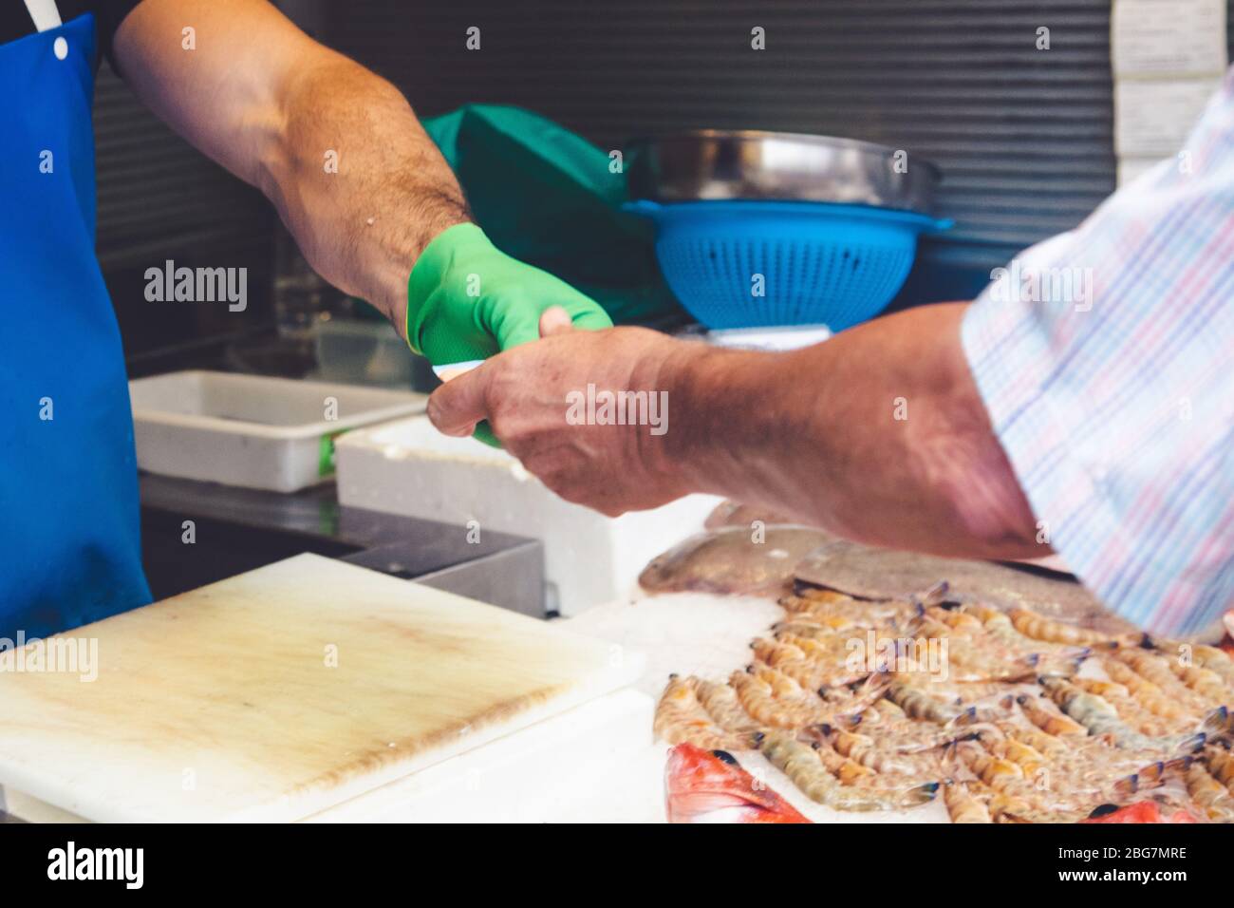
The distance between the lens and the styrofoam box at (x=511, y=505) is 200 cm.
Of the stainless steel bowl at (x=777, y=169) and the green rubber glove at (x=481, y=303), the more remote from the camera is the stainless steel bowl.
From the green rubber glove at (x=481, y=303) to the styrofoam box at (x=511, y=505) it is 36 cm.
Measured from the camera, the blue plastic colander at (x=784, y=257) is 231 cm away.
